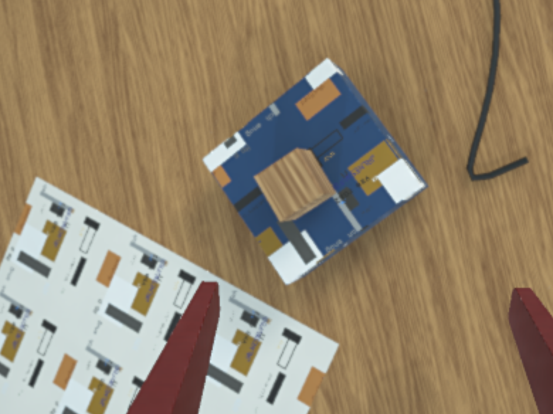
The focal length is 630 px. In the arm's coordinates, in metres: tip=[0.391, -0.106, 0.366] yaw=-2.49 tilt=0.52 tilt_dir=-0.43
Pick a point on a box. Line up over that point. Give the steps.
Box: at (341, 156)
Going straight down, the gripper lands at: (450, 224)
Offset right in the picture ≈ -0.070 m
Offset up in the picture ≈ 0.046 m
Picture right, in the arm's axes = (cos(yaw), sin(yaw)) = (cos(-2.49), sin(-2.49)) = (-0.795, -0.606)
Picture up, in the arm's axes = (-sin(yaw), cos(yaw)) = (0.606, -0.795)
Move = offset right × picture right + offset up × picture up = -0.070 × (-0.795, -0.606) + 0.046 × (0.606, -0.795) = (0.084, 0.006) m
Target = tip + move = (0.391, -0.106) + (0.084, 0.006) = (0.475, -0.100) m
Length of the move = √(0.084² + 0.006²) = 0.084 m
Already lined up (within 0.02 m)? 0.084 ≥ 0.02, so no
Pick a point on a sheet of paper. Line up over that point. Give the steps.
Sheet of paper: at (104, 338)
Going straight down, the gripper lands at: (450, 224)
Offset right in the picture ≈ -0.281 m
Offset up in the picture ≈ -0.104 m
Picture right, in the arm's axes = (cos(yaw), sin(yaw)) = (cos(-2.49), sin(-2.49)) = (-0.795, -0.606)
Picture up, in the arm's axes = (-sin(yaw), cos(yaw)) = (0.606, -0.795)
Move = offset right × picture right + offset up × picture up = -0.281 × (-0.795, -0.606) + (-0.104) × (0.606, -0.795) = (0.160, 0.253) m
Target = tip + move = (0.391, -0.106) + (0.160, 0.253) = (0.551, 0.147) m
Length of the move = √(0.160² + 0.253²) = 0.299 m
Already lined up (within 0.02 m)? 0.299 ≥ 0.02, so no
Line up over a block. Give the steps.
Block: at (294, 185)
Going straight down, the gripper lands at: (450, 224)
Offset right in the picture ≈ -0.093 m
Offset up in the picture ≈ 0.027 m
Picture right, in the arm's axes = (cos(yaw), sin(yaw)) = (cos(-2.49), sin(-2.49)) = (-0.795, -0.606)
Picture up, in the arm's axes = (-sin(yaw), cos(yaw)) = (0.606, -0.795)
Move = offset right × picture right + offset up × picture up = -0.093 × (-0.795, -0.606) + 0.027 × (0.606, -0.795) = (0.090, 0.035) m
Target = tip + move = (0.391, -0.106) + (0.090, 0.035) = (0.481, -0.071) m
Length of the move = √(0.090² + 0.035²) = 0.097 m
Already lined up (within 0.02 m)? 0.097 ≥ 0.02, so no
